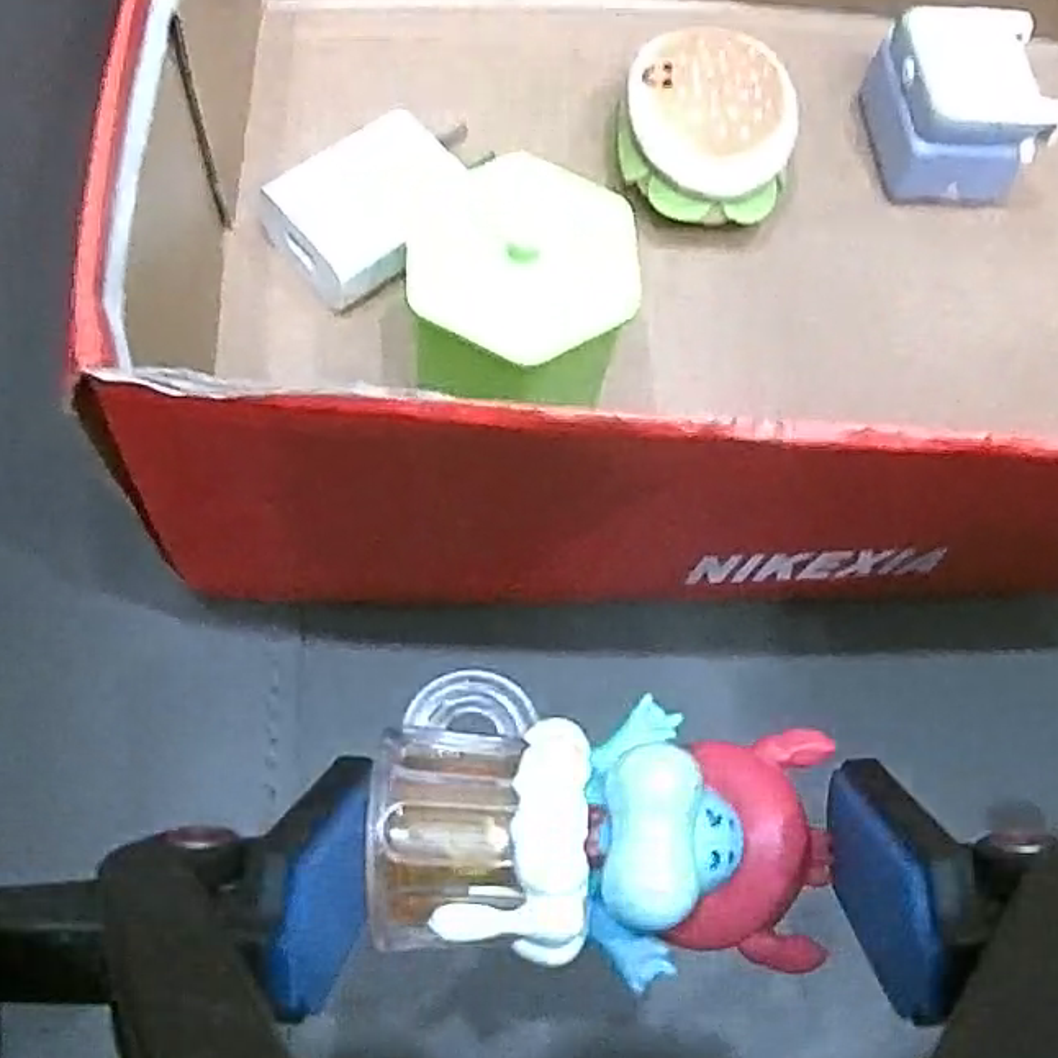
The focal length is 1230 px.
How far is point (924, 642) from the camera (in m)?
0.302
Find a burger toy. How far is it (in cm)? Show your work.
Position in the image: (711, 100)
Opposite edges: (624, 108), (795, 146)
Size in pixels = √((795 − 624)² + (146 − 108)²) = 175 px
Physical size ≈ 4.7 cm
Depth = focal length × physical size ÷ size in pixels = 1230 × 4.7 ÷ 175 = 33.0 cm
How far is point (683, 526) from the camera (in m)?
0.240
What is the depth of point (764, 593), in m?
0.285
